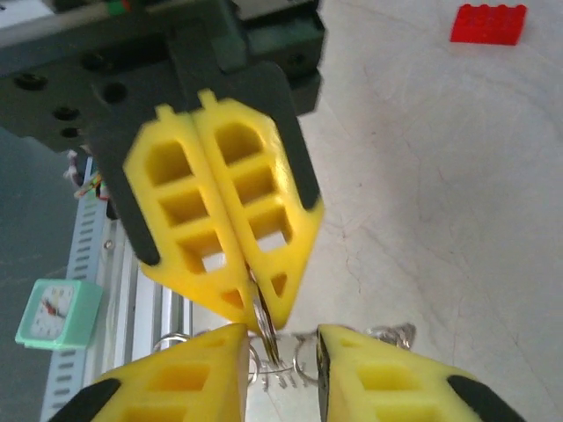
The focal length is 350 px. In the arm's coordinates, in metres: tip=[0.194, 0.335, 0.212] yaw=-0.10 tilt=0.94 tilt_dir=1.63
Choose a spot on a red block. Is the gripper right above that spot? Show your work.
Red block: at (484, 24)
Spot straight below the gripper: (283, 342)
Error right in the image: about 0.175 m
Error up in the image: about 0.316 m
Image right, in the arm's axes = (cos(yaw), sin(yaw)) = (cos(-0.10), sin(-0.10)) = (0.995, -0.100)
Image up, in the arm's axes = (-sin(yaw), cos(yaw)) = (0.100, 0.995)
Move = error right * image right + error up * image up = 0.175 * (0.995, -0.100) + 0.316 * (0.100, 0.995) = (0.206, 0.297) m
Goal = tip + move = (0.194, 0.335) + (0.206, 0.297) = (0.400, 0.632) m
Length of the move = sqrt(0.206^2 + 0.297^2) = 0.361 m
Lined up (within 0.02 m)? 0.361 >= 0.02, so no
